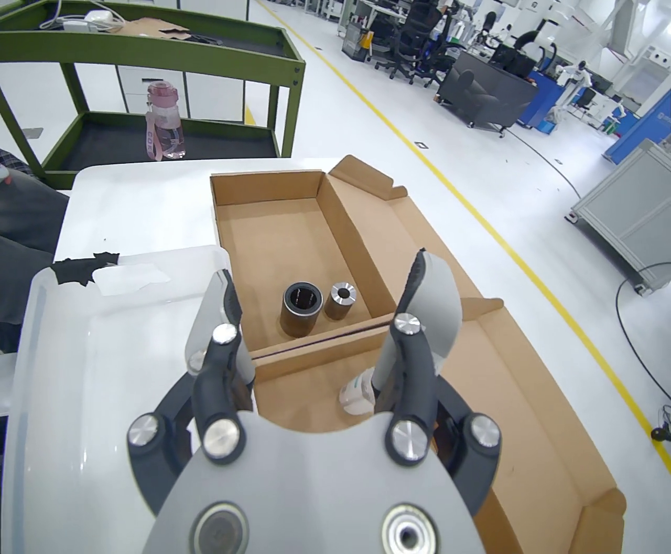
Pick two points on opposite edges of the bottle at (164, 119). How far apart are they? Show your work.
Physical size ≈ 9.2 cm
Edges: (147, 122), (180, 118)
Size in pixels = √((180 − 147)² + (122 − 118)²) = 33 px
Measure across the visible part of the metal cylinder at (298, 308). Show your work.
Physical size ≈ 4.6 cm
Edges: (282, 303), (317, 315)
Size in pixels = √((317 − 282)² + (315 − 303)²) = 37 px
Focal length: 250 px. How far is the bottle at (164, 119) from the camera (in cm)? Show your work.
Depth = focal length × physical size ÷ size in pixels = 250 × 9.2 ÷ 33 = 69.7 cm
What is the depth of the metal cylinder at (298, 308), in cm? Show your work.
Depth = focal length × physical size ÷ size in pixels = 250 × 4.6 ÷ 37 = 31.1 cm
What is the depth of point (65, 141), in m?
0.684
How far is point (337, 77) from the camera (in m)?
2.911
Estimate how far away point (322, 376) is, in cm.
33.8
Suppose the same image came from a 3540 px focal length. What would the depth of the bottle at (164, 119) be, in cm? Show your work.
Depth = focal length × physical size ÷ size in pixels = 3540 × 9.2 ÷ 33 = 986.9 cm
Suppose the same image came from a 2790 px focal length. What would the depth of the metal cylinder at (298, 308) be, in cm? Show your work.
Depth = focal length × physical size ÷ size in pixels = 2790 × 4.6 ÷ 37 = 346.9 cm
